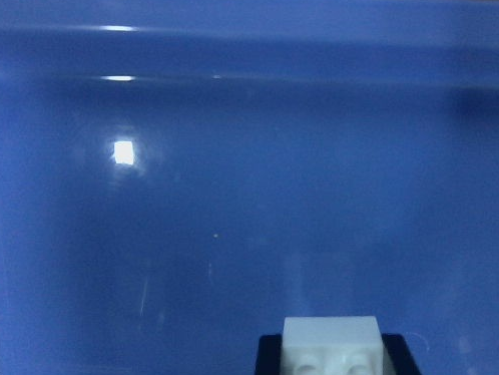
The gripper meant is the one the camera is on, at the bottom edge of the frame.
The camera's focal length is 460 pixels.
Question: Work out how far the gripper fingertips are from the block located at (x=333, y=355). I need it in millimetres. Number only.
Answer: 21

